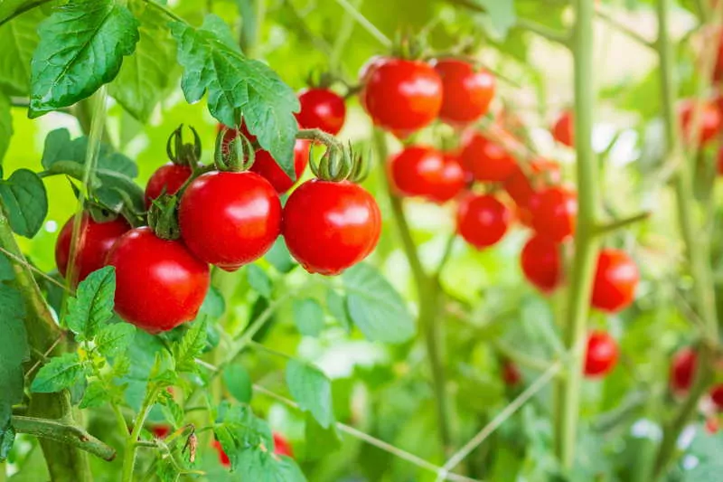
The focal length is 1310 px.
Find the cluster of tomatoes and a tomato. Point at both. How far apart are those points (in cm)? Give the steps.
Cluster of tomatoes: at (226, 224), depth ≈ 42.0 cm
Tomato: at (156, 280), depth ≈ 42.5 cm
Gap in the image plane ≈ 3.0 cm
Depth gap = 42.5 − 42.0 = 0.5 cm
Total distance = √(gap in the image plane² + depth gap²) = √(3.0² + 0.5²) = 3.0 cm
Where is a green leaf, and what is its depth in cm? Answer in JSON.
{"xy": [238, 87], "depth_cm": 41.2}
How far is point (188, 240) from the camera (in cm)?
43.2
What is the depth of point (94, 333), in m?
0.403
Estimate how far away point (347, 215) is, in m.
0.439
